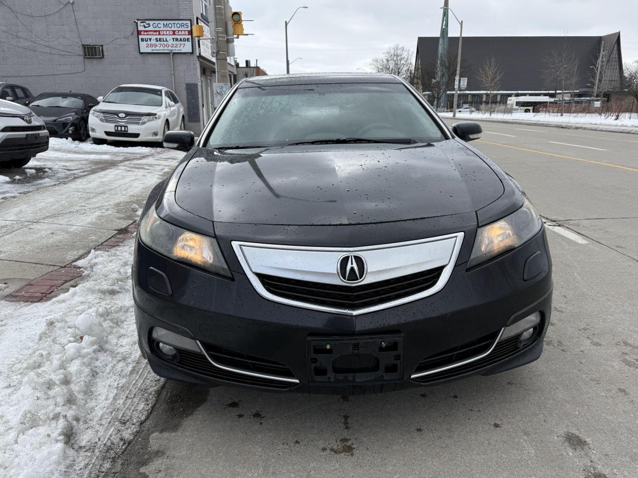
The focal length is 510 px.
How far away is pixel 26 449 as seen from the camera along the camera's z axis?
1.94m

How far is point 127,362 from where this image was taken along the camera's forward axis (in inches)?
105

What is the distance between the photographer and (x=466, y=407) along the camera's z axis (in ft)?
7.60

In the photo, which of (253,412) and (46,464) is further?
(253,412)

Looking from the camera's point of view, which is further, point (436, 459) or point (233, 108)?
point (233, 108)

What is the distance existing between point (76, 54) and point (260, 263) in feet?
65.3

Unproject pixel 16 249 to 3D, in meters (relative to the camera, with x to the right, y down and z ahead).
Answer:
(-2.69, 0.09, 4.52)

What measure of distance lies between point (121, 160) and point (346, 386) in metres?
9.98

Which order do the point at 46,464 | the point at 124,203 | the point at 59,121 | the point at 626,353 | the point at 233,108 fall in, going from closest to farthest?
the point at 46,464
the point at 626,353
the point at 233,108
the point at 124,203
the point at 59,121

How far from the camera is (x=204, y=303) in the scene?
1950 mm

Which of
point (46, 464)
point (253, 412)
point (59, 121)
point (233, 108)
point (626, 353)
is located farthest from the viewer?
point (59, 121)

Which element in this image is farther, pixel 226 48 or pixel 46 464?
pixel 226 48

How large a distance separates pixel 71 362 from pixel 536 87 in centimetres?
8774

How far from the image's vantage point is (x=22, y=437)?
1.98 m

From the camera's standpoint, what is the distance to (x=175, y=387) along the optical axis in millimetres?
2525

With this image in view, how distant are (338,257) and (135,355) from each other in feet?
4.82

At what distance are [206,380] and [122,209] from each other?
181 inches

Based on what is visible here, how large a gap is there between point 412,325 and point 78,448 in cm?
141

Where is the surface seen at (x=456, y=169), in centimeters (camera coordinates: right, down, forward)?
(68, -34, 252)

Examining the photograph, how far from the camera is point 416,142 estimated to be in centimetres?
310

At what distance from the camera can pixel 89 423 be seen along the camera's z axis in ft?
7.14

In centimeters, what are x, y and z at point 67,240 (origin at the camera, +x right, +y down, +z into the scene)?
(-238, 1, 483)

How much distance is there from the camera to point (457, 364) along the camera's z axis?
2.03 meters
